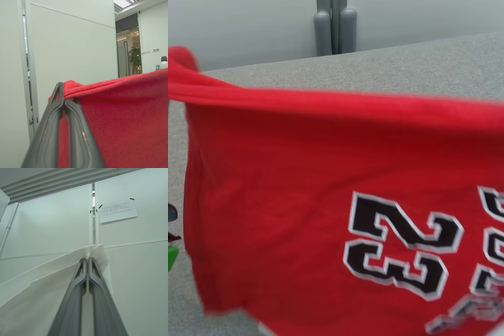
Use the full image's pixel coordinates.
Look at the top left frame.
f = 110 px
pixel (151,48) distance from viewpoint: 125.0 in
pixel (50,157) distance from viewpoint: 2.0 in
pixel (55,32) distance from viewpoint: 28.8 in
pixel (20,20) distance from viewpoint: 22.5 in
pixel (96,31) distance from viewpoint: 40.6 in
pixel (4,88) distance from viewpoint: 20.9 in
